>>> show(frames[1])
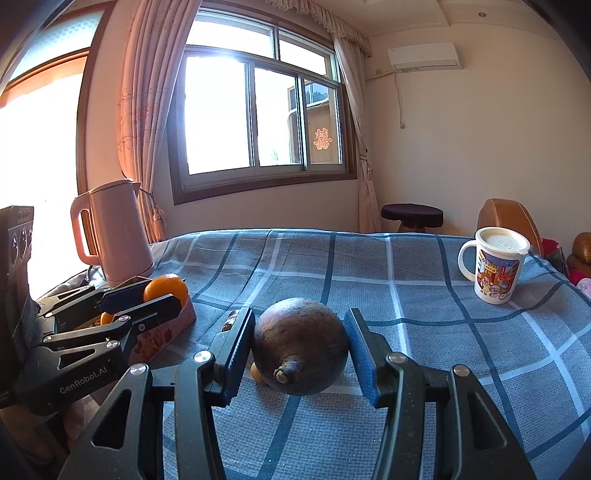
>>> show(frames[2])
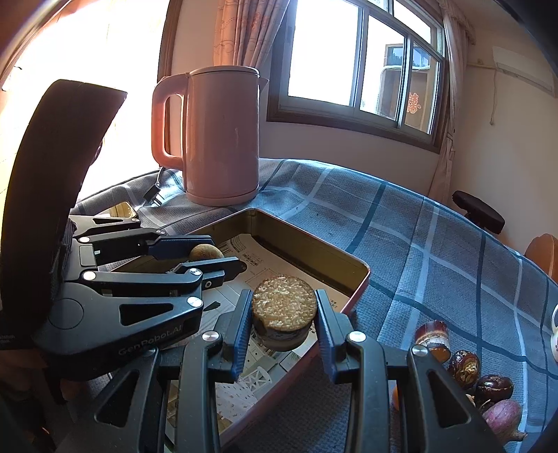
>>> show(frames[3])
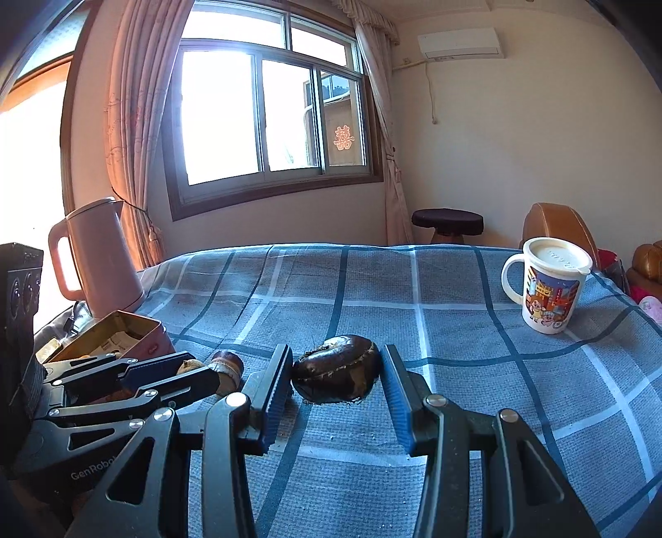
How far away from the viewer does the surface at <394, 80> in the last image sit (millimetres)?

1895

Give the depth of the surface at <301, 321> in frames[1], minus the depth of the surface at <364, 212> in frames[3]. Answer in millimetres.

-2014

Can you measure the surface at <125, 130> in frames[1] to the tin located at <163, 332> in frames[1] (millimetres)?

1074

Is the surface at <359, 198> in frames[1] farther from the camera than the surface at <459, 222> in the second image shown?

yes

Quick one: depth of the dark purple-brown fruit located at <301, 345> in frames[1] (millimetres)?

89

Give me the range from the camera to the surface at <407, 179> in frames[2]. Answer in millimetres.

1647

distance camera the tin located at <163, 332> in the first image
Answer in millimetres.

228

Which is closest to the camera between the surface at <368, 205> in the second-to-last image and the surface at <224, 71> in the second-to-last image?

surface at <224, 71> in the second-to-last image

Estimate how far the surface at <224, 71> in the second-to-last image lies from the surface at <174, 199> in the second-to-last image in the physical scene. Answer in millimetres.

231

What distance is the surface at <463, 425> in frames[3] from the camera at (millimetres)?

61

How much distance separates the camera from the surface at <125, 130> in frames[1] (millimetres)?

724

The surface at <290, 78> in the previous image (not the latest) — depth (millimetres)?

937

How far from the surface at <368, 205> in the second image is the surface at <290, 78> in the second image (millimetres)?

1043

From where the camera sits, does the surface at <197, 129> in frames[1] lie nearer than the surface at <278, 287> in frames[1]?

no

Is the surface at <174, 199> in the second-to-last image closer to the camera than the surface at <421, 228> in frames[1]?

yes

